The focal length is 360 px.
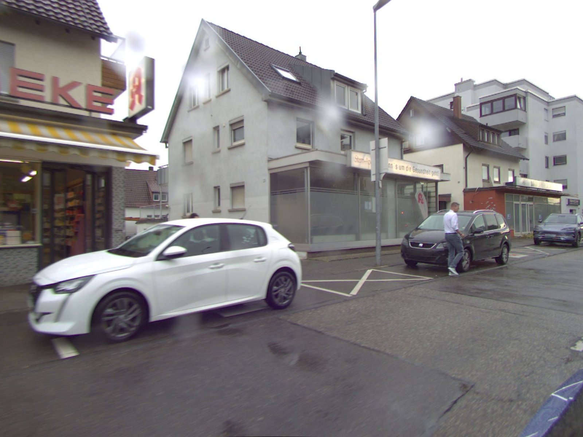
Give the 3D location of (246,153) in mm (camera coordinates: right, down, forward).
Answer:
(-1896, -2623, 14954)

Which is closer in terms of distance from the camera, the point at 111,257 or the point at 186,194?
the point at 111,257

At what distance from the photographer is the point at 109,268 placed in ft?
13.7

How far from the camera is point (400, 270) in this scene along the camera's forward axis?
998cm

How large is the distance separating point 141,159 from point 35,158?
2.51 m

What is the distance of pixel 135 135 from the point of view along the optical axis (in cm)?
830

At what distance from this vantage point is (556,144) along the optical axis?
4391cm

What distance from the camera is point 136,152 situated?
6354 millimetres

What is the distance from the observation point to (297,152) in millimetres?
12724

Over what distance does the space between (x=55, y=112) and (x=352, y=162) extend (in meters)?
9.11

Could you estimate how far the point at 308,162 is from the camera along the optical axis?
12356mm

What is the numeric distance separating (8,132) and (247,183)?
10.1 metres

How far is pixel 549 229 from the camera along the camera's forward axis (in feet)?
64.0

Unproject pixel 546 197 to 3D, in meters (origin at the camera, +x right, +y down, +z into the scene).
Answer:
(19.86, -1.60, 29.34)

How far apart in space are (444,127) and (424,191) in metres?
11.8

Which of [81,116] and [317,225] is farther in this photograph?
[317,225]

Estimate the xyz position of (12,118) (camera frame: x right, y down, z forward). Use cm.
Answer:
(-518, -179, 644)

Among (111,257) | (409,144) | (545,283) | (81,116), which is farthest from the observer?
(409,144)

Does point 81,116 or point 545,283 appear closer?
point 81,116

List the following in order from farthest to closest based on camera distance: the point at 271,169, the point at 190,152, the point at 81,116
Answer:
the point at 190,152
the point at 271,169
the point at 81,116

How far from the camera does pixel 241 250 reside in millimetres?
5399

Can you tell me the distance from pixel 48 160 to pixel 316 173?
9941mm

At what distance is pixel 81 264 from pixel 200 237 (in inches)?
79.8
